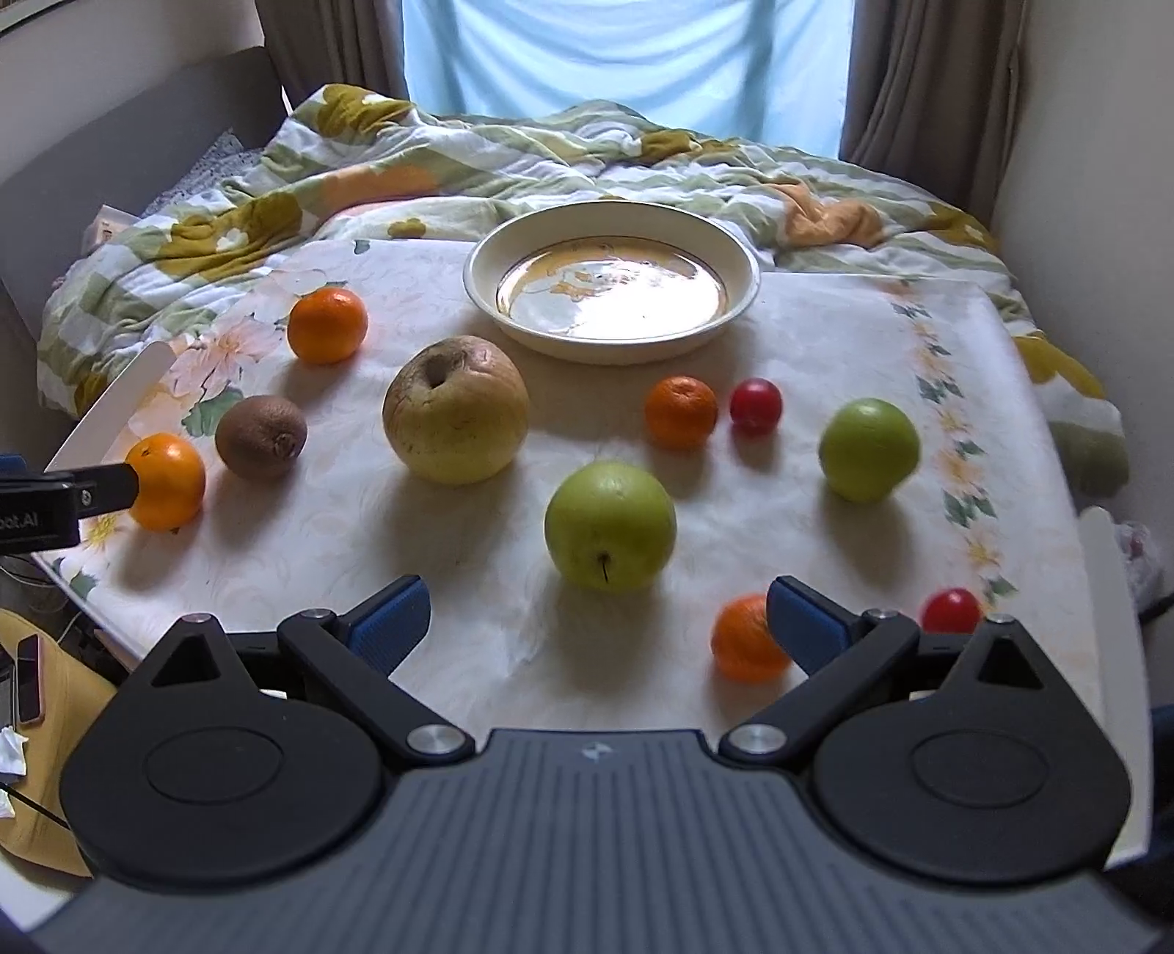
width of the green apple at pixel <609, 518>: 52 mm
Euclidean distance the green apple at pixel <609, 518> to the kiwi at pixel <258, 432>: 190 mm
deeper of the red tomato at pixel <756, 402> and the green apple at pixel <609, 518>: the red tomato
